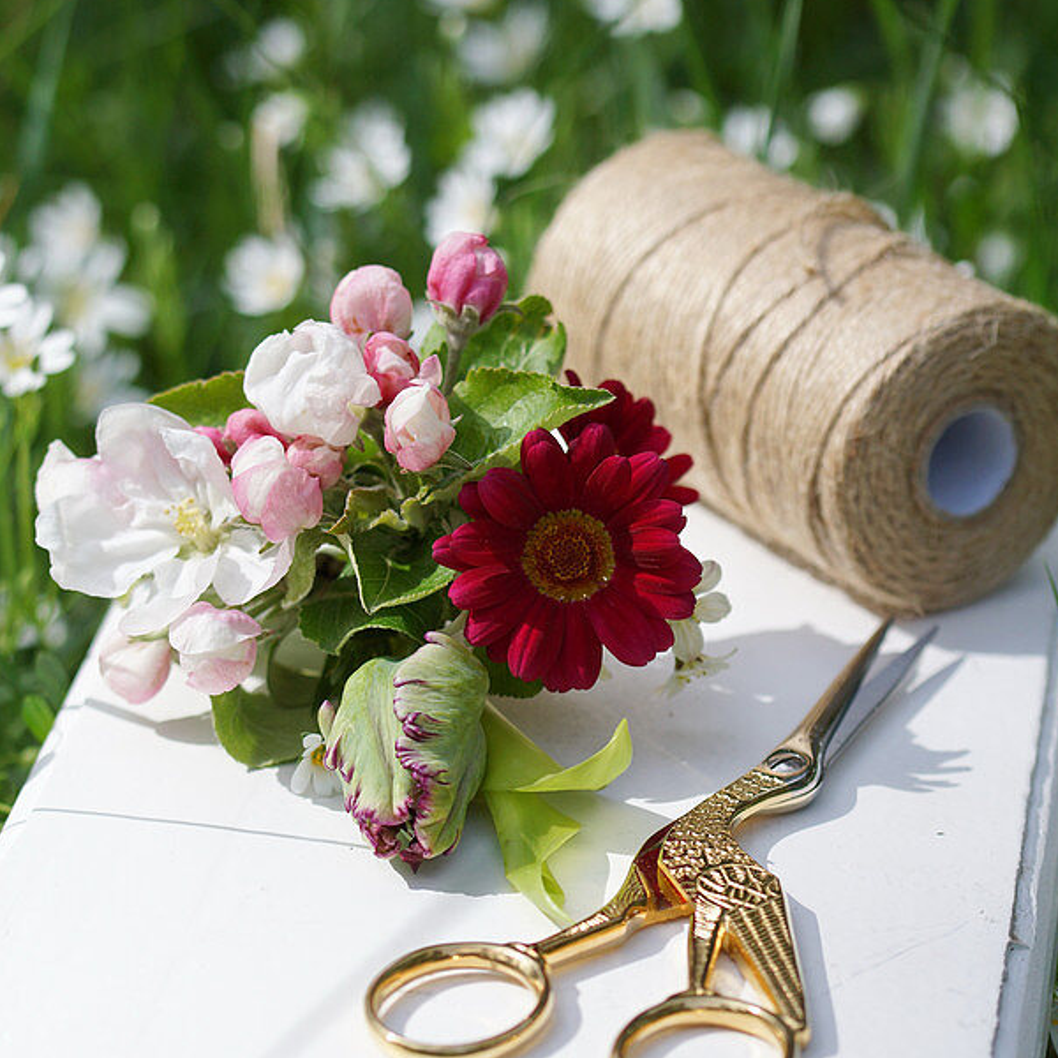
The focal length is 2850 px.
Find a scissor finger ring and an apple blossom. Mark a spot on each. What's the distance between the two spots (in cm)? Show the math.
Scissor finger ring: pixel (695, 1020), depth ≈ 40.8 cm
Apple blossom: pixel (152, 521), depth ≈ 45.4 cm
Offset in the image plane ≈ 11.2 cm
Depth offset = 45.4 - 40.8 = 4.6 cm
Straight-line distance = √(offset in the image plane² + depth offset²) = √(11.2² + 4.6²) = 12.1 cm
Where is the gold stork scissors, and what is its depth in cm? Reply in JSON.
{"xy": [665, 896], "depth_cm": 42.3}
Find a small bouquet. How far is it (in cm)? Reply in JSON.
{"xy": [392, 552], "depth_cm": 45.5}
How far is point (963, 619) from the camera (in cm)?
51.3
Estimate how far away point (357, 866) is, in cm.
43.9
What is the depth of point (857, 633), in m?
0.50
